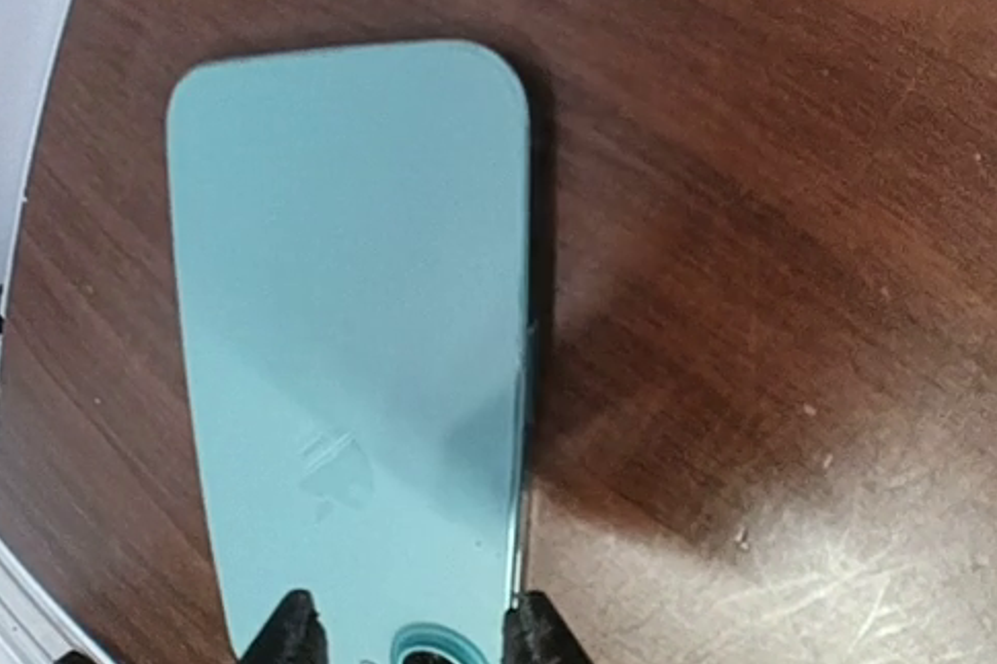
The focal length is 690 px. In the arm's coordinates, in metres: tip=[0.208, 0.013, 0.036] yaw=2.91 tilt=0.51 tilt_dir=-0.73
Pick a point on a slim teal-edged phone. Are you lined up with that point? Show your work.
Slim teal-edged phone: pixel (350, 183)
Where the gripper would land: (476, 544)
Error right in the image: about -0.023 m
Error up in the image: about 0.061 m
Image right, in the arm's axes = (cos(yaw), sin(yaw)) = (cos(2.91), sin(2.91)) = (-0.973, 0.230)
Image up, in the arm's axes = (-sin(yaw), cos(yaw)) = (-0.230, -0.973)
Move = error right * image right + error up * image up = -0.023 * (-0.973, 0.230) + 0.061 * (-0.230, -0.973) = (0.008, -0.065) m
Goal = tip + move = (0.208, 0.013) + (0.008, -0.065) = (0.216, -0.052) m
Length of the move = sqrt(0.008^2 + (-0.065)^2) = 0.065 m
Lined up (within 0.02 m)? 0.065 >= 0.02, so no
